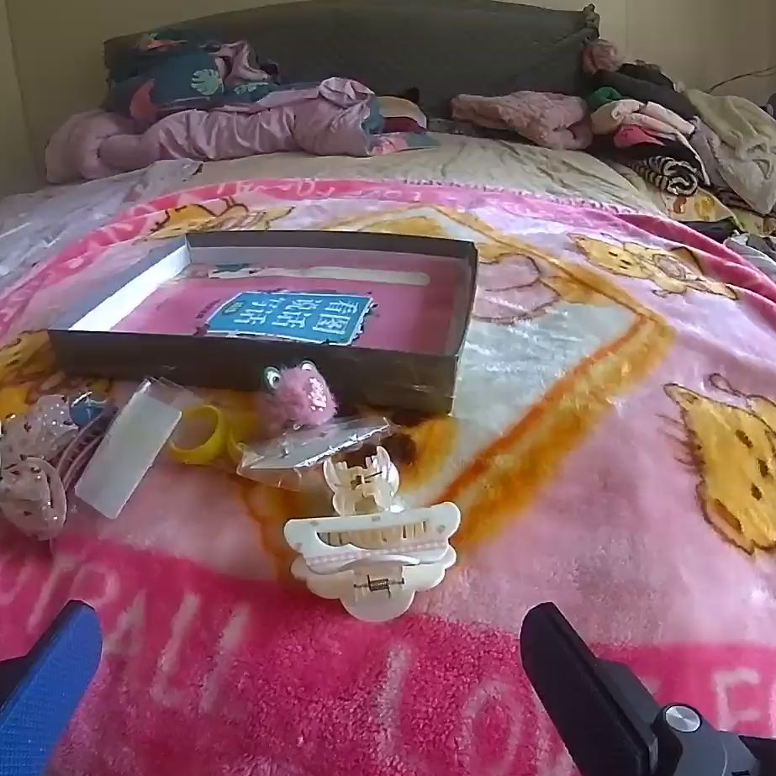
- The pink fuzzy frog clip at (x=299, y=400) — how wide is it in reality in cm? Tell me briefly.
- Probably around 3.4 centimetres.
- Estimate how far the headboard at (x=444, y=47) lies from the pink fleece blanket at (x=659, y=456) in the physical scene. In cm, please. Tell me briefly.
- I'd say 206.4 centimetres.
